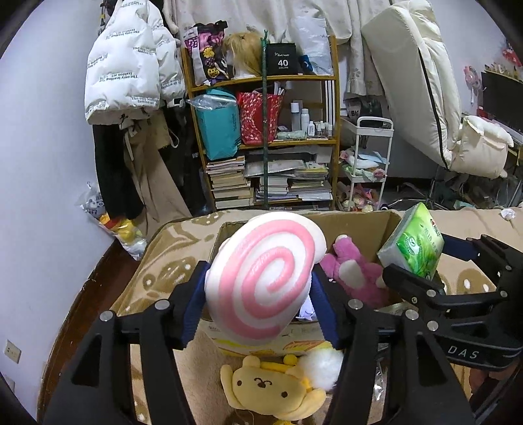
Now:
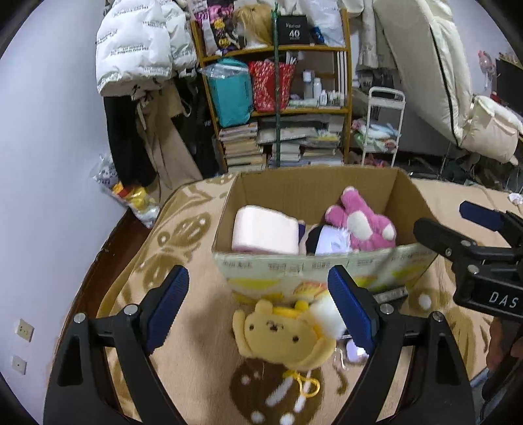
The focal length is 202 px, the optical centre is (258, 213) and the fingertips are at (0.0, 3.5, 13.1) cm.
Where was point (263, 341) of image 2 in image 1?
[251, 396]
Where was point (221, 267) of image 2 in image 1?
[207, 330]
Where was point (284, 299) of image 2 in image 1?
[273, 353]
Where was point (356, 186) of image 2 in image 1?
[349, 234]
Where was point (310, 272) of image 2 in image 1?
[299, 335]
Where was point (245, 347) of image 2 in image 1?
[234, 399]
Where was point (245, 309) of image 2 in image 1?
[232, 362]
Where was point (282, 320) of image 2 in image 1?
[270, 376]
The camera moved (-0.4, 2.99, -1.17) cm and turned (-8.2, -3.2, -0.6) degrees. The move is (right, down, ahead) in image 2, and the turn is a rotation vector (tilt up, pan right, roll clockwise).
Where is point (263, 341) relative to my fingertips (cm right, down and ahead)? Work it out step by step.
In image 1: (251, 396)
Lens distortion: too large to triangulate
Depth by eye ≈ 17.1 cm
Right of the camera ≈ 0.5 cm
Down from the camera ≈ 12.7 cm
Offset = (right, down, depth) − fingertips = (0.5, 12.7, 17.1) − (0.0, 3.5, 13.1) = (0.5, 9.2, 4.0) cm
Between the fingers? no
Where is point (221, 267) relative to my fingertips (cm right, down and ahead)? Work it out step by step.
In image 1: (207, 330)
Lens distortion: too large to triangulate
Depth by eye ≈ 18.1 cm
Right of the camera ≈ -3.4 cm
Down from the camera ≈ 5.0 cm
Offset = (right, down, depth) − fingertips = (-3.4, 5.0, 18.1) − (0.0, 3.5, 13.1) = (-3.4, 1.5, 5.0) cm
Between the fingers? no
